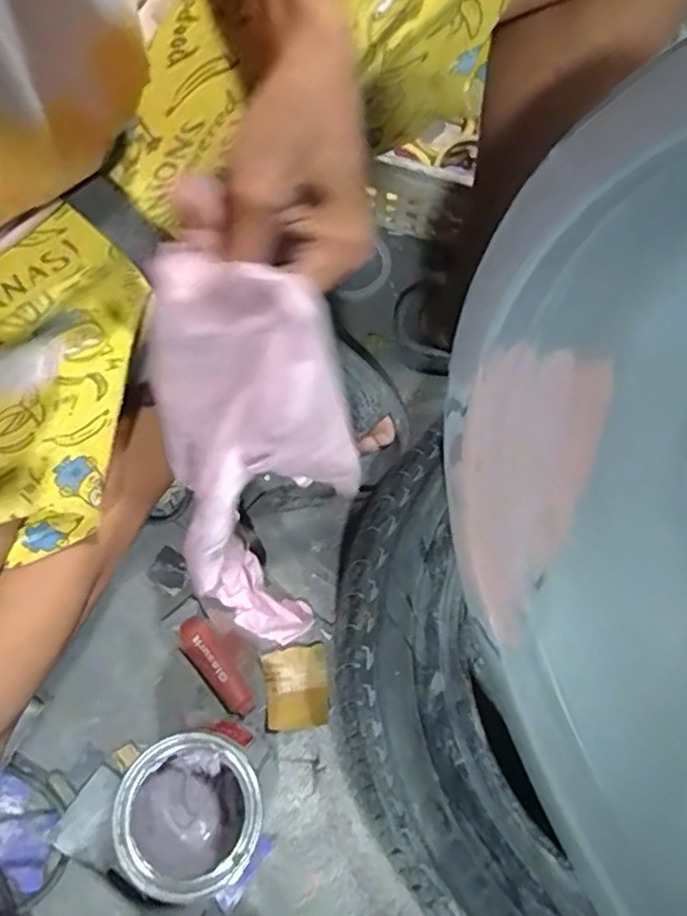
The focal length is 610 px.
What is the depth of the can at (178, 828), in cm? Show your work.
Edges: (188, 731), (186, 905)
Real size ~ 13.8 cm
Apparent size = sqrt((188 - 186)**2 + (905 - 731)**2) = 174 px
Depth = focal length * real size / apparent size = 610 * 13.8 / 174 = 48.4 cm
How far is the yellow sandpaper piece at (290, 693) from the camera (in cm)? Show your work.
Edges: (296, 645), (295, 730)
Real size ~ 7.9 cm
Apparent size = sqrt((296 - 295)**2 + (730 - 645)**2) = 85 px
Depth = focal length * real size / apparent size = 610 * 7.9 / 85 = 56.7 cm
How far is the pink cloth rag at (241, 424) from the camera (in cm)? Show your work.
Edges: (200, 250), (281, 645)
Real size ~ 25.7 cm
Apparent size = sqrt((281 - 200)**2 + (645 - 250)**2) = 403 px
Depth = focal length * real size / apparent size = 610 * 25.7 / 403 = 38.9 cm
